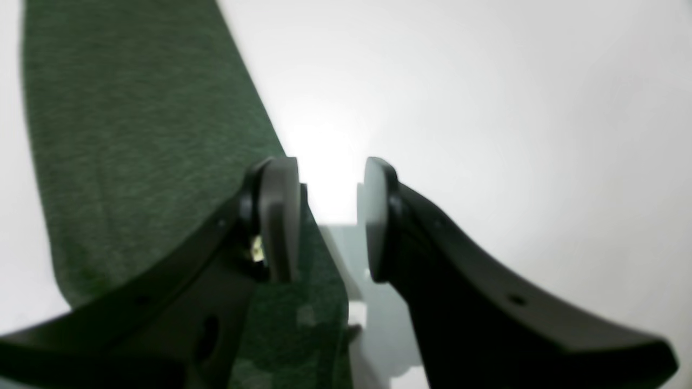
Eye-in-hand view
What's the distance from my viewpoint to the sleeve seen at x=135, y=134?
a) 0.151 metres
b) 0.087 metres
a) 0.151 metres
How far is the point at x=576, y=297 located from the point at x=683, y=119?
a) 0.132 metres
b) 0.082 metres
a) 0.132 metres
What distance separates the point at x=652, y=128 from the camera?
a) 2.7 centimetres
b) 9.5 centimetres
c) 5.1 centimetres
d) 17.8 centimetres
d) 17.8 centimetres
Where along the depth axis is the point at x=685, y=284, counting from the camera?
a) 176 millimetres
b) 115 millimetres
a) 176 millimetres
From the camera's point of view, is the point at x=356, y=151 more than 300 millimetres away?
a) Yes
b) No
b) No
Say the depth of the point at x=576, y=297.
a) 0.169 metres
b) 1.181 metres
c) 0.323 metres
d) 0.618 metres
a) 0.169 metres
